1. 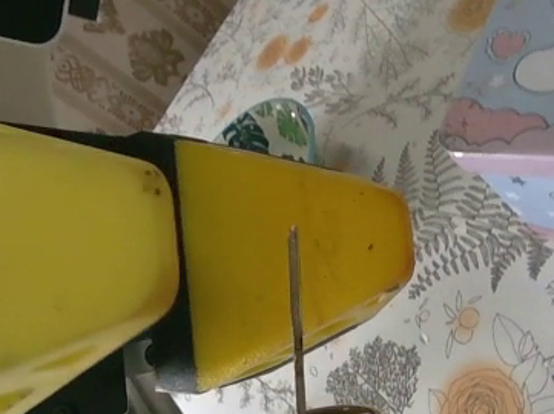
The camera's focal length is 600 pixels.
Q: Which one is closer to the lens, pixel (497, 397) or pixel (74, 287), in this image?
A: pixel (74, 287)
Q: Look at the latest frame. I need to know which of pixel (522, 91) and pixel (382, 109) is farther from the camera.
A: pixel (382, 109)
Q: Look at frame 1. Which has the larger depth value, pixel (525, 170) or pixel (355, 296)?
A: pixel (525, 170)
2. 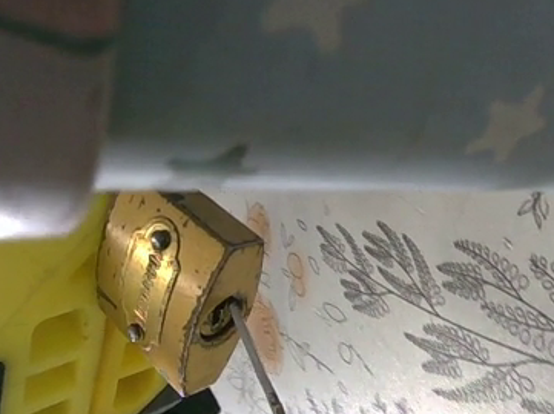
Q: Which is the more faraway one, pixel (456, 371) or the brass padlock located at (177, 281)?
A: pixel (456, 371)
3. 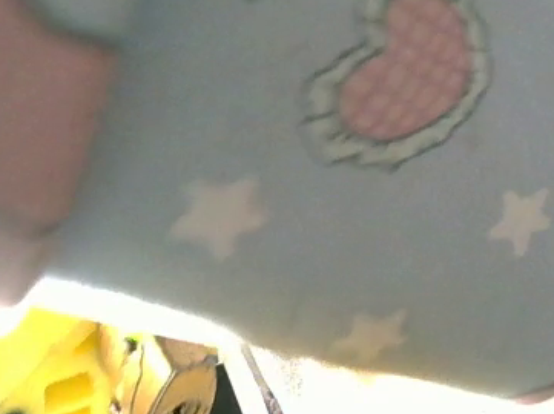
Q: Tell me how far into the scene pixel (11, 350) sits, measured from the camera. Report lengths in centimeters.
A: 12.0
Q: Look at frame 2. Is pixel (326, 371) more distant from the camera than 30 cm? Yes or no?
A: No.
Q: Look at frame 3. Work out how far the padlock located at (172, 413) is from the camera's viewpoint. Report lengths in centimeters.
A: 10.6
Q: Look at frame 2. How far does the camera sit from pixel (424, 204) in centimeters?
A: 12.3
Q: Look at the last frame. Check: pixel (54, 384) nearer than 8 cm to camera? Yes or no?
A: No.
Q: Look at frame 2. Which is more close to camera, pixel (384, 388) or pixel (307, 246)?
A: pixel (384, 388)
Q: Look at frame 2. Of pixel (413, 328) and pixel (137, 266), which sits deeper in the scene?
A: pixel (413, 328)
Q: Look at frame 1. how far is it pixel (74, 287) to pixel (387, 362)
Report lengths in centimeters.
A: 25.7
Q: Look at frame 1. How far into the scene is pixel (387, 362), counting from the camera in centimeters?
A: 29.4
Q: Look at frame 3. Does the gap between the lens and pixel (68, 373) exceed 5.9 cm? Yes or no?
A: Yes.
